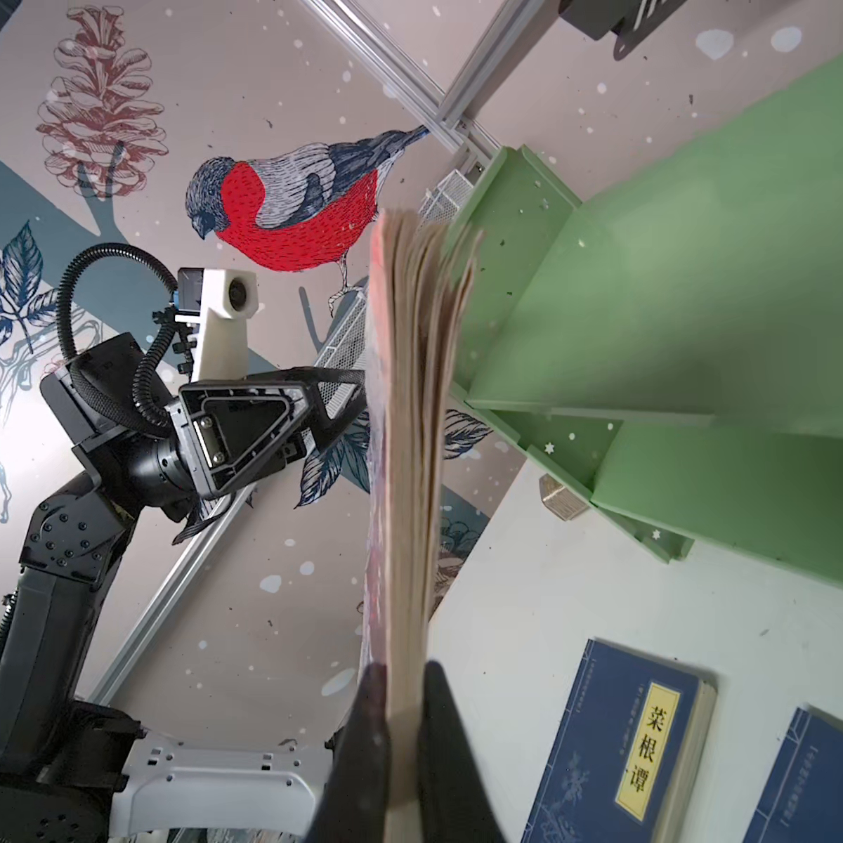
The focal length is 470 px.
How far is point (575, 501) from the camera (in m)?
0.599
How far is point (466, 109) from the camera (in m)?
0.731
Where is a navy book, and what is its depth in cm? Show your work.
Pixel: (627, 747)
Endpoints: (555, 740), (693, 781)
Apparent size = √((693 - 555)² + (781 - 740)²) = 144 px
Physical size ≈ 12.5 cm
Distance from the camera = focal length × physical size / apparent size = 470 × 12.5 / 144 = 40.8 cm
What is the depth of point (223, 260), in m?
0.719
